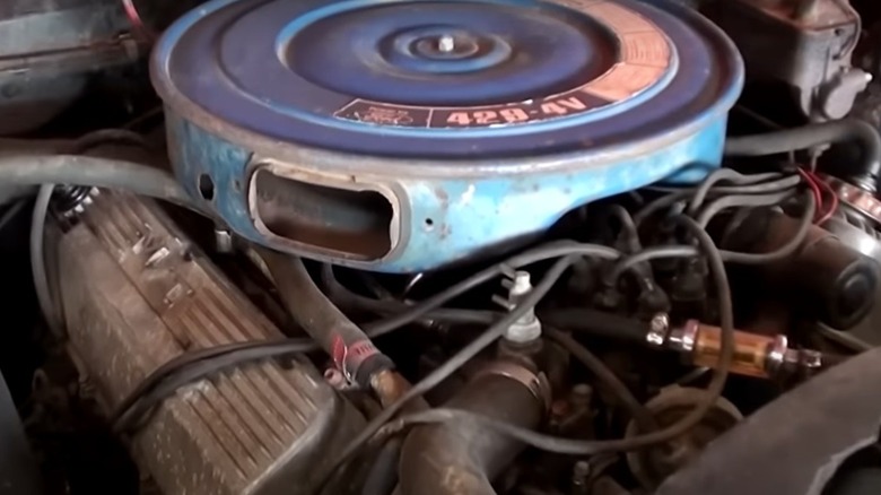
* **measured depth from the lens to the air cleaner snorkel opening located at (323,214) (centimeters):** 131
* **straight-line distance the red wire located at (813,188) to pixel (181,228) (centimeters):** 51
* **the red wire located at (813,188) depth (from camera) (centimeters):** 139
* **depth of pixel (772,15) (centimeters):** 151
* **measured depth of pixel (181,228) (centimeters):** 149
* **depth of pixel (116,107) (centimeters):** 165
